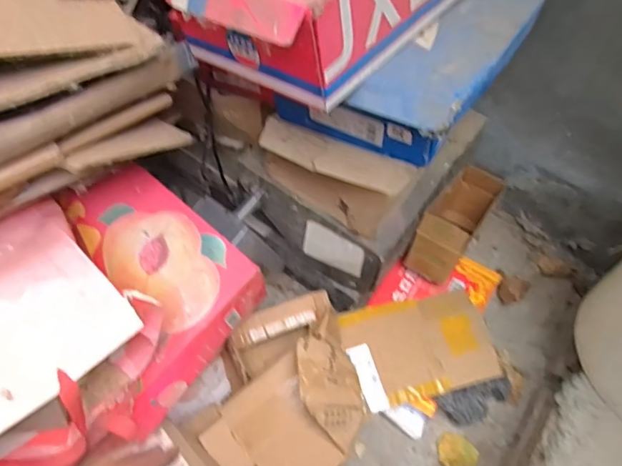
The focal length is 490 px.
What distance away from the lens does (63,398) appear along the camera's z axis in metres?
0.51

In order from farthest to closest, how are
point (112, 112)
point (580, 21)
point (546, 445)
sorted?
point (580, 21)
point (546, 445)
point (112, 112)

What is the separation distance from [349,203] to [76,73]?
0.37m

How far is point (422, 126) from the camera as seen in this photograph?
1.609 feet

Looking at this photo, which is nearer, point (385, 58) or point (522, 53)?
point (385, 58)

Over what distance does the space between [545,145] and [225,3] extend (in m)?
0.62

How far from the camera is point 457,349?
30.83 inches

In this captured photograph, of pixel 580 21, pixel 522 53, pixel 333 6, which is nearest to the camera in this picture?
pixel 333 6

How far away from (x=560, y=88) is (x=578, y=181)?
16.6cm

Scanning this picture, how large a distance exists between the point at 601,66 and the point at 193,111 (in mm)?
619

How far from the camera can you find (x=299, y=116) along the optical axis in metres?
0.63

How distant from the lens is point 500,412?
0.79 meters

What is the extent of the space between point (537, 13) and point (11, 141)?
629 millimetres

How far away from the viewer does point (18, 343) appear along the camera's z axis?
0.52 meters

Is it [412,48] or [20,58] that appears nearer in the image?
[20,58]

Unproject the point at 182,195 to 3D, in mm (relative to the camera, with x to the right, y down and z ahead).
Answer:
(-263, -77, 995)

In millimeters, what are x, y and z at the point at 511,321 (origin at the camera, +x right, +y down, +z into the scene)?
(363, 160, 879)

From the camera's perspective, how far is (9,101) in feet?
1.53

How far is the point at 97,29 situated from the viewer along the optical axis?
20.69 inches

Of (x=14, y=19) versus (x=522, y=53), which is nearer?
(x=14, y=19)

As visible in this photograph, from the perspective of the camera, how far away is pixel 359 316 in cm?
81.5

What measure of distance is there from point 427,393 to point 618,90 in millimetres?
540

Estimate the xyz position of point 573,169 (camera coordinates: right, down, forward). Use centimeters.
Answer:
(45.1, -11.0, 83.4)
